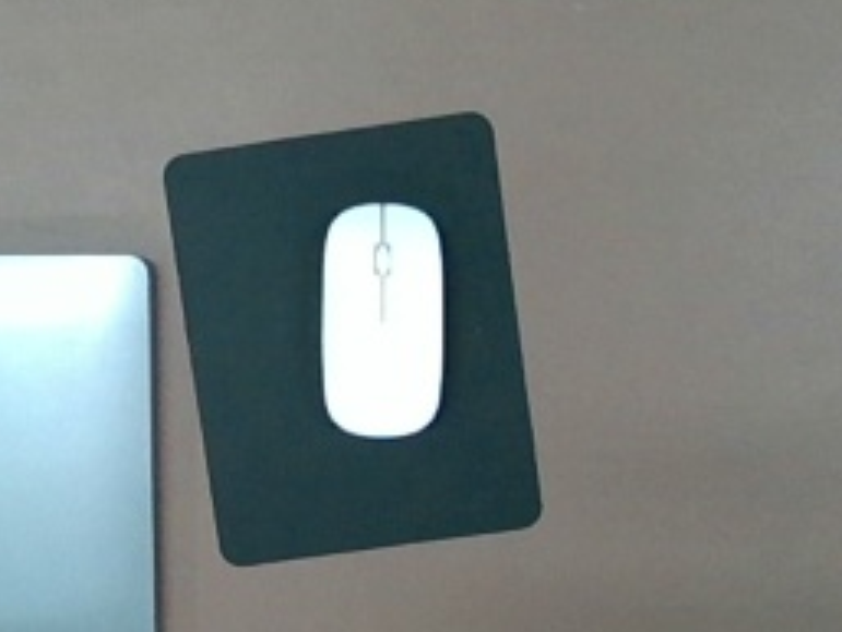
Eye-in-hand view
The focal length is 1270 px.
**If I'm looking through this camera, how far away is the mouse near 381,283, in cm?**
61.1 cm

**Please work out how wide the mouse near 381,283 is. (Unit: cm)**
5.8 cm

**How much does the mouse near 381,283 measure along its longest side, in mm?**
113 mm

